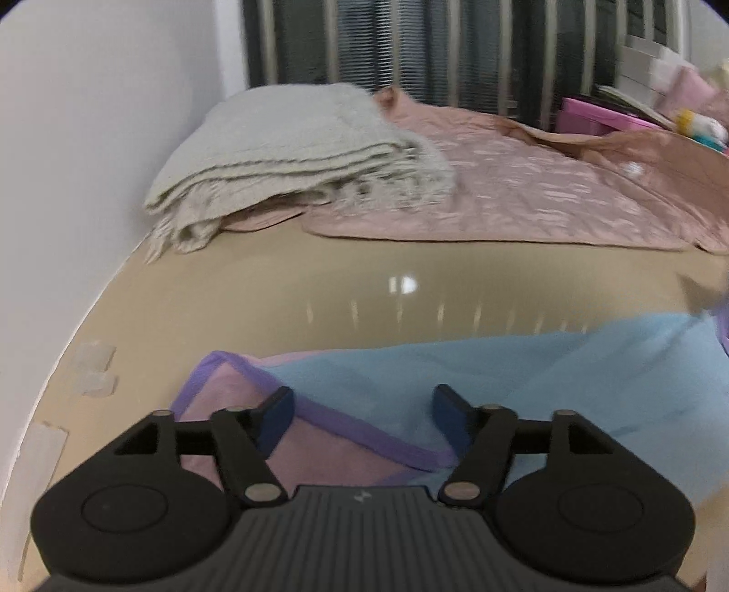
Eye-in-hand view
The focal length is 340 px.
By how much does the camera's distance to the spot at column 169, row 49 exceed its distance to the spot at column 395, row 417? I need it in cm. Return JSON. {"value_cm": 20.0}
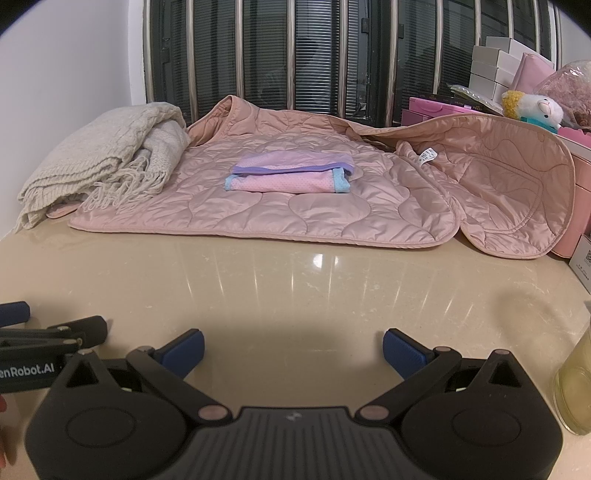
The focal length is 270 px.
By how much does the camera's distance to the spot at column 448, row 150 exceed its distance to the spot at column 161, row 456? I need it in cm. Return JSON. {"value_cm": 38.3}
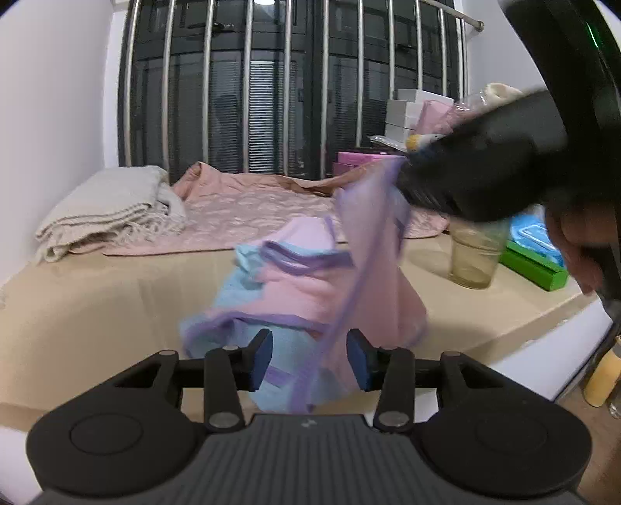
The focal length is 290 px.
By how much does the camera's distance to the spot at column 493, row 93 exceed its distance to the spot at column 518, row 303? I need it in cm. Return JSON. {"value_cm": 46.7}
